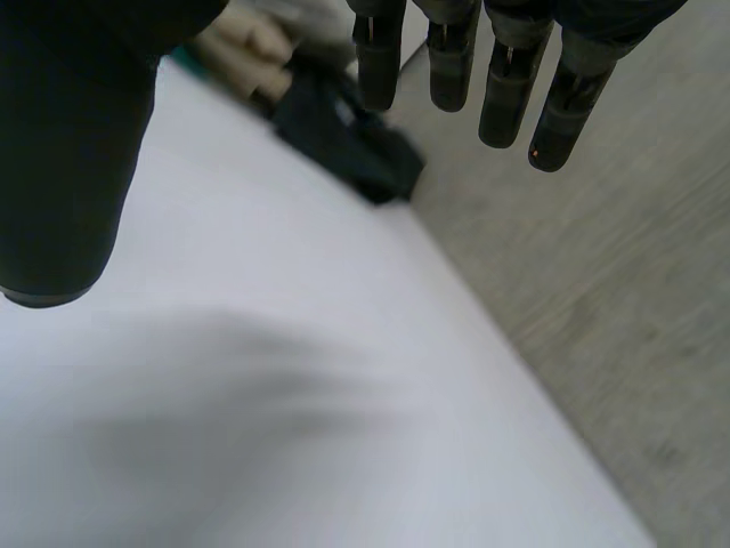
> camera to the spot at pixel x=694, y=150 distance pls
56.4 cm
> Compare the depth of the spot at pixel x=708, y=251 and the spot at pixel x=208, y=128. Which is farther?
the spot at pixel x=708, y=251
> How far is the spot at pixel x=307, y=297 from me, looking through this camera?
33.8 cm
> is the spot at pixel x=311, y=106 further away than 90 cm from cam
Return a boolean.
false
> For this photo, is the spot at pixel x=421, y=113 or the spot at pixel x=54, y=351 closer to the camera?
the spot at pixel x=54, y=351
